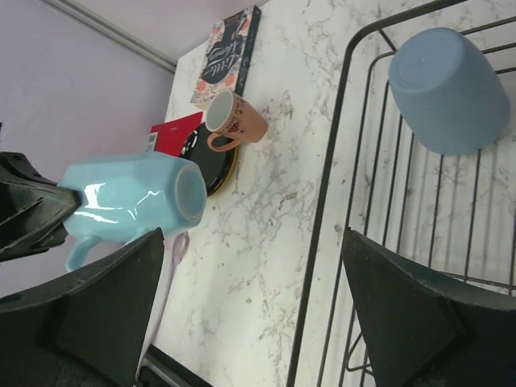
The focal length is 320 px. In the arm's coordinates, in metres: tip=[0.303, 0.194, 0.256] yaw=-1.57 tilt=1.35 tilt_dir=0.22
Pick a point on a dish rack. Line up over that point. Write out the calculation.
Dish rack: at (448, 219)
Going straight down, the gripper lands at: (427, 281)
Gap right in the image ≈ 0.032 m
Gap up in the image ≈ 0.055 m
Image right, in the arm's axes = (cos(yaw), sin(yaw)) = (cos(-1.57), sin(-1.57)) = (0.001, -1.000)
Image up, in the arm's axes = (-sin(yaw), cos(yaw)) = (1.000, 0.001)
Move = gap right * image right + gap up * image up = 0.032 * (0.001, -1.000) + 0.055 * (1.000, 0.001) = (0.055, -0.032) m
New position = tip + move = (0.303, 0.194) + (0.055, -0.032) = (0.358, 0.162) m
Length of the move = sqrt(0.055^2 + (-0.032)^2) = 0.064 m
Lined up before moving (within 0.02 m)? 0.064 >= 0.02, so no
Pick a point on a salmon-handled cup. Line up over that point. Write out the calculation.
Salmon-handled cup: at (231, 118)
Going straight down, the gripper lands at: (427, 281)
Gap right in the image ≈ -0.194 m
Gap up in the image ≈ 0.247 m
Image right, in the arm's axes = (cos(yaw), sin(yaw)) = (cos(-1.57), sin(-1.57)) = (0.001, -1.000)
Image up, in the arm's axes = (-sin(yaw), cos(yaw)) = (1.000, 0.001)
Move = gap right * image right + gap up * image up = -0.194 * (0.001, -1.000) + 0.247 * (1.000, 0.001) = (0.247, 0.194) m
New position = tip + move = (0.303, 0.194) + (0.247, 0.194) = (0.550, 0.388) m
Length of the move = sqrt(0.247^2 + 0.194^2) = 0.314 m
Lined up before moving (within 0.02 m)? 0.314 >= 0.02, so no
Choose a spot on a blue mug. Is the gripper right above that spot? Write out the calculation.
Blue mug: at (450, 97)
Going straight down, the gripper lands at: (427, 281)
Gap right in the image ≈ 0.077 m
Gap up in the image ≈ 0.111 m
Image right, in the arm's axes = (cos(yaw), sin(yaw)) = (cos(-1.57), sin(-1.57)) = (0.001, -1.000)
Image up, in the arm's axes = (-sin(yaw), cos(yaw)) = (1.000, 0.001)
Move = gap right * image right + gap up * image up = 0.077 * (0.001, -1.000) + 0.111 * (1.000, 0.001) = (0.111, -0.077) m
New position = tip + move = (0.303, 0.194) + (0.111, -0.077) = (0.414, 0.117) m
Length of the move = sqrt(0.111^2 + (-0.077)^2) = 0.135 m
Lined up (within 0.02 m)? 0.135 >= 0.02, so no
